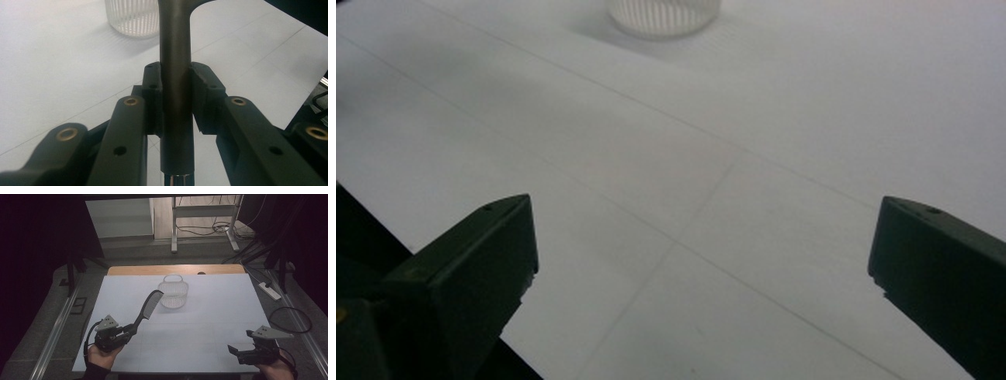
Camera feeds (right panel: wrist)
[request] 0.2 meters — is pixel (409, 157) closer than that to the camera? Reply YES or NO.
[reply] NO.
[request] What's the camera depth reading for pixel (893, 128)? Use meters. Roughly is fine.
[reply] Around 0.27 meters.
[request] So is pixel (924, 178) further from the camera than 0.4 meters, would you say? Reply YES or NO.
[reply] NO.
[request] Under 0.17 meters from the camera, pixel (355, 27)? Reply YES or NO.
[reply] NO.
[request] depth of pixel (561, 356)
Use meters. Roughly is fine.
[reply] Around 0.19 meters.
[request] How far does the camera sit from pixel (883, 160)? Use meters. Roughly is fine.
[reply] Around 0.25 meters.
